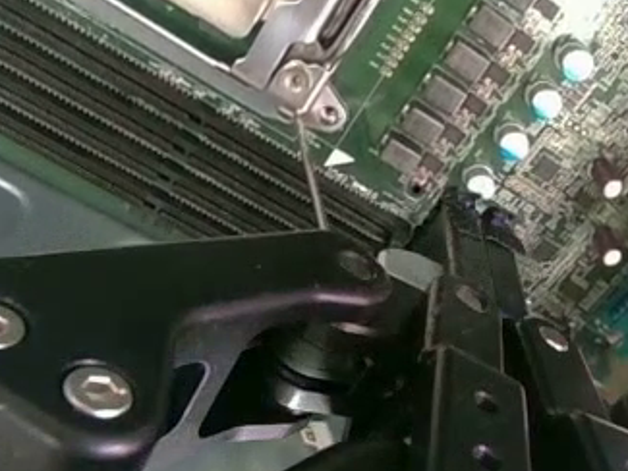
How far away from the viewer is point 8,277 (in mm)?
81

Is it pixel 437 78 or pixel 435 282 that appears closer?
pixel 435 282

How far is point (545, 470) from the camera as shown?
0.316 feet

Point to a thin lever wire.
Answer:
(310, 174)

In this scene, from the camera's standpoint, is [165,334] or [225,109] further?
[225,109]

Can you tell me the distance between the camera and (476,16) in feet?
0.613

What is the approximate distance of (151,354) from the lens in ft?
0.258

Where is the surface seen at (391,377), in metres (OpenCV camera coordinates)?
(0.011, 0.021, 0.110)

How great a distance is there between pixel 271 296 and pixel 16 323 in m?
0.031

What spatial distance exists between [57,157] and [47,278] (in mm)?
152

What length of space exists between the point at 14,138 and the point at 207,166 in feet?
0.175

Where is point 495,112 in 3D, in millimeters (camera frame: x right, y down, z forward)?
(49, -33, 204)

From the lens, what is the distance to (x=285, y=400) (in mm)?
107

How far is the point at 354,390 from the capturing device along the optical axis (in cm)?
11.0

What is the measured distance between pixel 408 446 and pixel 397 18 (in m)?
0.136

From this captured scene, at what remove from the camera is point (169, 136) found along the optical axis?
21.7 centimetres

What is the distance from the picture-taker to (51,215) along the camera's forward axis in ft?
0.742

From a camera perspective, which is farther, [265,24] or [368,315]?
[265,24]
